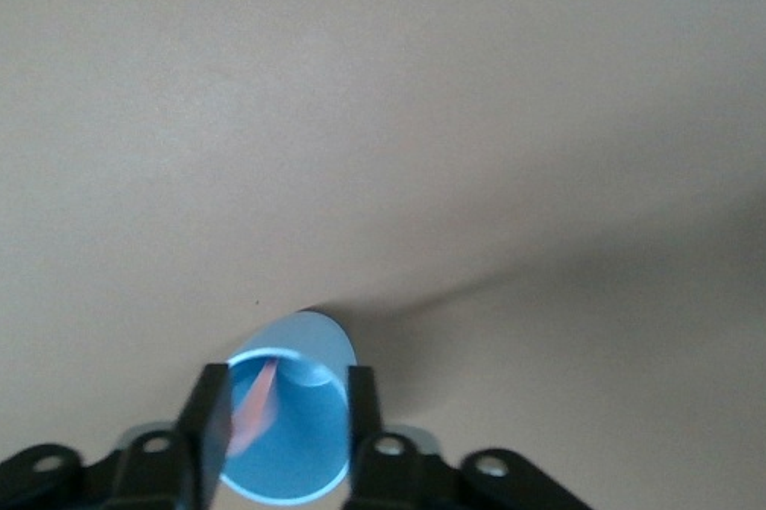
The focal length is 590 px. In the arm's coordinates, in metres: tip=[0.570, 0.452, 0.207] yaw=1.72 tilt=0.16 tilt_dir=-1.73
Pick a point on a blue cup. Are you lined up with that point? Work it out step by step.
Blue cup: pixel (297, 463)
Going straight down, the gripper lands at: (358, 257)
Gap right in the picture ~ -0.025 m
Gap up in the picture ~ -0.090 m
Picture right, in the arm's axes = (cos(yaw), sin(yaw)) = (cos(1.72), sin(1.72)) = (-0.149, 0.989)
Picture up, in the arm's axes = (-sin(yaw), cos(yaw)) = (-0.989, -0.149)
Move = gap right * picture right + gap up * picture up = -0.025 * (-0.149, 0.989) + (-0.090) * (-0.989, -0.149) = (0.093, -0.011) m
New position = tip + move = (0.570, 0.452) + (0.093, -0.011) = (0.663, 0.441) m
Length of the move = sqrt(0.093**2 + (-0.011)**2) = 0.094 m
Lined up (within 0.02 m)? 0.094 >= 0.02, so no
